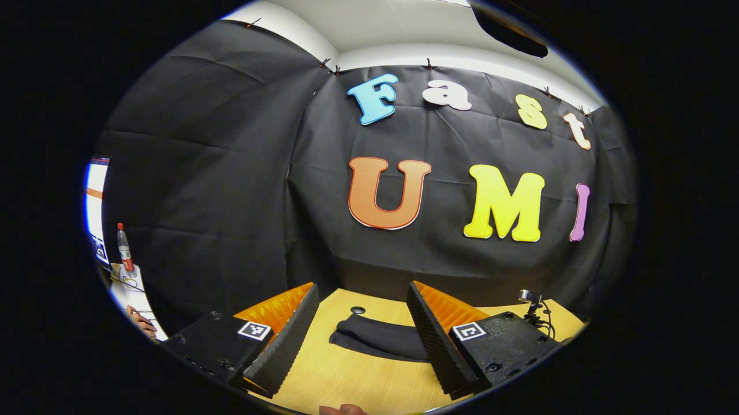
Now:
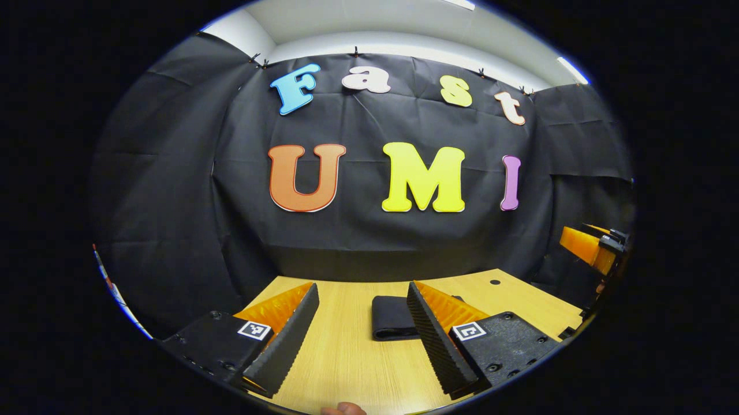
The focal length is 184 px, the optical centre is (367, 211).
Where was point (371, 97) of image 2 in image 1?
[454, 114]
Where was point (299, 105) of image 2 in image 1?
[381, 116]
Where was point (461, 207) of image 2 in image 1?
[536, 237]
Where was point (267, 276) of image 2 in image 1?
[326, 288]
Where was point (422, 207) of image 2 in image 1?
[502, 235]
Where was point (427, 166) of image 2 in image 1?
[511, 192]
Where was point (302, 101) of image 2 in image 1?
[383, 112]
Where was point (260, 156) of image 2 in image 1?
[340, 165]
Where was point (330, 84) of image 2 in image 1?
[410, 97]
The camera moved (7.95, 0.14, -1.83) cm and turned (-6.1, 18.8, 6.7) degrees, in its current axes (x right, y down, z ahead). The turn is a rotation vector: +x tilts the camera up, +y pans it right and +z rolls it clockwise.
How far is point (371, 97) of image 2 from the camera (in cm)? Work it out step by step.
Match in image 1: (454, 114)
Lens distortion: too large to triangulate
Depth ≈ 63.0 cm
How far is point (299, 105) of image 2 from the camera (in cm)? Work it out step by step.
Match in image 1: (381, 116)
Lens distortion: too large to triangulate
Depth ≈ 63.3 cm
